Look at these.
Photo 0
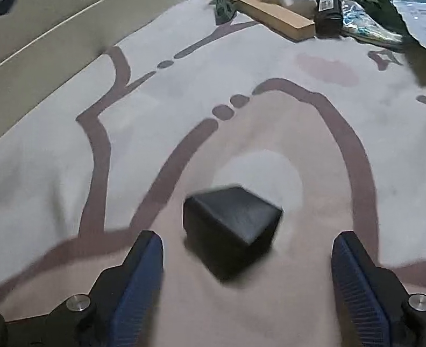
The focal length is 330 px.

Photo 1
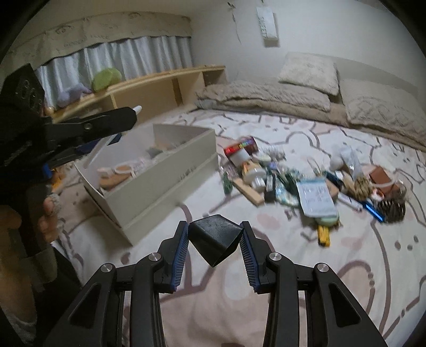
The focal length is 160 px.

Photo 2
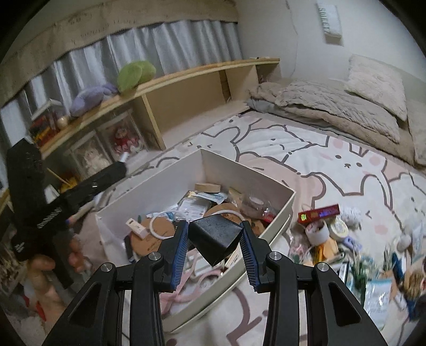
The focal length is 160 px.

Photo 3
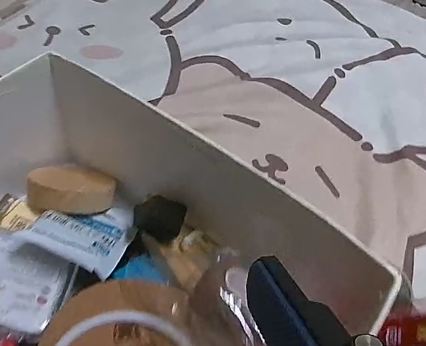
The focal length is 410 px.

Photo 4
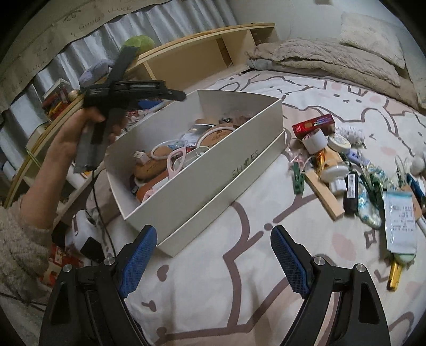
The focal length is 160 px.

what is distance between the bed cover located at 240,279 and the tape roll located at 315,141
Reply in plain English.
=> Straight-line distance, the bed cover located at 240,279 to the tape roll located at 315,141: 243 mm.
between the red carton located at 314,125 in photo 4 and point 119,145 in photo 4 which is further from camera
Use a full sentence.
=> Between the red carton located at 314,125 in photo 4 and point 119,145 in photo 4, the greater distance from the camera belongs to point 119,145 in photo 4.
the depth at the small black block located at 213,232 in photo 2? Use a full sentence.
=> The photo places the small black block located at 213,232 in photo 2 at a depth of 118 mm.
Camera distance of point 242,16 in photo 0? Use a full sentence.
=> The distance between the lens and point 242,16 in photo 0 is 276 mm.
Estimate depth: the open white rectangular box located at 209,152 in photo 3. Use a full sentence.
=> The distance from the camera to the open white rectangular box located at 209,152 in photo 3 is 221 mm.
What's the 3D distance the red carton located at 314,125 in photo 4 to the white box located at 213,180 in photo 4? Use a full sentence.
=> The red carton located at 314,125 in photo 4 and the white box located at 213,180 in photo 4 sit about 217 mm from each other.
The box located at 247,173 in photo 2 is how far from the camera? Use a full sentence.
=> Relative to the camera, the box located at 247,173 in photo 2 sits at a depth of 335 mm.
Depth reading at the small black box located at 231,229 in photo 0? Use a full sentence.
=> Seen from the camera, the small black box located at 231,229 in photo 0 lies at a depth of 109 mm.
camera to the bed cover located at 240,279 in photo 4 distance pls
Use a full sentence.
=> In camera coordinates, the bed cover located at 240,279 in photo 4 has a depth of 183 mm.
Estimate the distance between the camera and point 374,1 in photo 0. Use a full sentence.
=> Relative to the camera, point 374,1 in photo 0 sits at a depth of 236 mm.
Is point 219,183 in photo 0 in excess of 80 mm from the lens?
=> yes
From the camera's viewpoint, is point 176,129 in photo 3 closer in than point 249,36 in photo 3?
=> yes
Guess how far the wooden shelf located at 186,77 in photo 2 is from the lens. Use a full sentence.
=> In camera coordinates, the wooden shelf located at 186,77 in photo 2 has a depth of 566 mm.
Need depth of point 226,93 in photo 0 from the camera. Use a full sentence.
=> Seen from the camera, point 226,93 in photo 0 lies at a depth of 201 mm.
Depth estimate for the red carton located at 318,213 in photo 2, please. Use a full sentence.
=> Relative to the camera, the red carton located at 318,213 in photo 2 sits at a depth of 269 mm.
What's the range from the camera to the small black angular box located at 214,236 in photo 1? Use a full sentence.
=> The z-distance from the camera to the small black angular box located at 214,236 in photo 1 is 115 mm.
